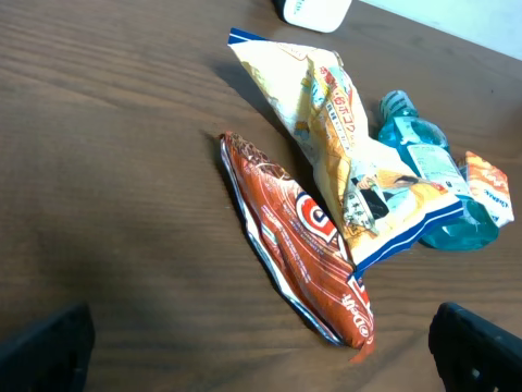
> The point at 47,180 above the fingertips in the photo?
Yes.
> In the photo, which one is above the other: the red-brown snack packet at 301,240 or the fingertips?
The red-brown snack packet at 301,240 appears above the fingertips in the photo.
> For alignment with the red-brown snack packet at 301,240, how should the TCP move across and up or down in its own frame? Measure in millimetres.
Move the gripper 27 millimetres right and 49 millimetres down.
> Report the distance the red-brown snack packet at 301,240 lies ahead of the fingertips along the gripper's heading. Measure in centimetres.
The red-brown snack packet at 301,240 is 11.5 centimetres ahead.
